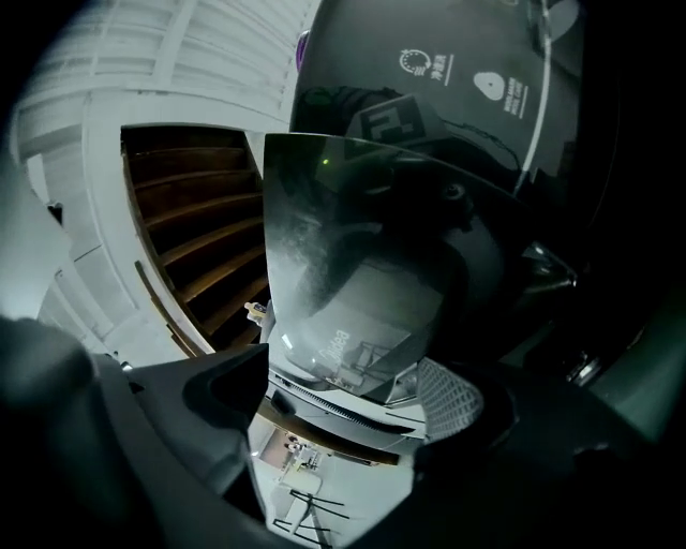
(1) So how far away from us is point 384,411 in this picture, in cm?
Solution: About 37.4 centimeters
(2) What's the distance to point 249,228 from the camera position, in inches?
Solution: About 54.0 inches
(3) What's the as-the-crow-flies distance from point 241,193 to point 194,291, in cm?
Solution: About 110.0 centimeters
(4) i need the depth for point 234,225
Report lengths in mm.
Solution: About 1291 millimeters
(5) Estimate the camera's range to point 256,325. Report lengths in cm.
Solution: About 134.2 centimeters
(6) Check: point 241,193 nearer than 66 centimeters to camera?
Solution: No
